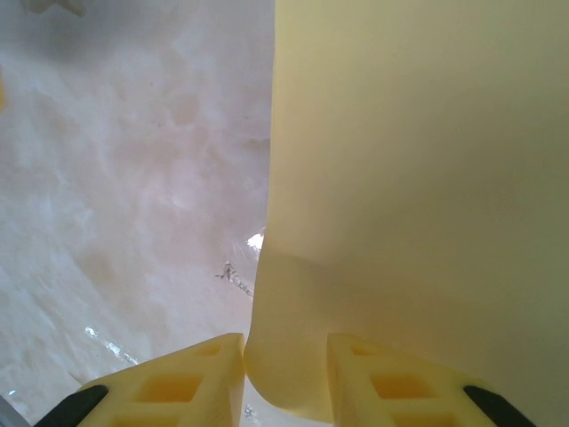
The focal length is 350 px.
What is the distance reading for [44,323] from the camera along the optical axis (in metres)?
0.193

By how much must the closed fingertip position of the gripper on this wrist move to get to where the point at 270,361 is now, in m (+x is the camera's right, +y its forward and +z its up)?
(-0.005, 0.014, -0.009)

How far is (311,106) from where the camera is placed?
0.282ft

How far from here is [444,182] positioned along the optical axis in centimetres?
7.5

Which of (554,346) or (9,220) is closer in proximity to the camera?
(554,346)

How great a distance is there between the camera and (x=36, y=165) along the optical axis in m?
0.156

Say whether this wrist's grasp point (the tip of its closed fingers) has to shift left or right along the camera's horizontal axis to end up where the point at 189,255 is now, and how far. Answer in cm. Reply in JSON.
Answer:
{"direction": "left", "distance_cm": 3.4}

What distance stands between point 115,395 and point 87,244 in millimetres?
109

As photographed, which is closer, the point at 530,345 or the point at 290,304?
the point at 530,345

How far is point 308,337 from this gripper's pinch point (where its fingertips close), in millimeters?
11

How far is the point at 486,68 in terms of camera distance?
0.067 metres

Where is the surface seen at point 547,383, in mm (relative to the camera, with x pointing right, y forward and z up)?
(57, 75, -36)

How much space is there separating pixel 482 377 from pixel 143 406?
74 mm

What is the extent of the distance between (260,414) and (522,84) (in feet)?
0.410

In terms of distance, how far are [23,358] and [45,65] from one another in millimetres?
186

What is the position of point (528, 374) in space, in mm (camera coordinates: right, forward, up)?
(54, 76, -35)

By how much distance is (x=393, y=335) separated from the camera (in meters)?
0.089

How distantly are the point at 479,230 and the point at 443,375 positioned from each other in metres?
0.031

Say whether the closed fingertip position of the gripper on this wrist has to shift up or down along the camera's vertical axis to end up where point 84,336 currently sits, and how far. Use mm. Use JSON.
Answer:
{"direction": "down", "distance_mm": 25}

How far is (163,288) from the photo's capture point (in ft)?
0.439

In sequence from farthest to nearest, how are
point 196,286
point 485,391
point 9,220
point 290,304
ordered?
point 9,220 → point 196,286 → point 290,304 → point 485,391

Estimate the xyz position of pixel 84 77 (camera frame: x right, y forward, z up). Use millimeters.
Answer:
(-73, 126, 51)

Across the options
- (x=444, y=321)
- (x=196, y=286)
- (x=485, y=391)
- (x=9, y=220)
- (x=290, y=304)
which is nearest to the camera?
(x=485, y=391)

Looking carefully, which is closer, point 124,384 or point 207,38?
point 124,384

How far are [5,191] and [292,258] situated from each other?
16.6 centimetres

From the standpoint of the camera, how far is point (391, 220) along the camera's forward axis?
0.081 metres

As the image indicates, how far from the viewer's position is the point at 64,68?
0.130 metres
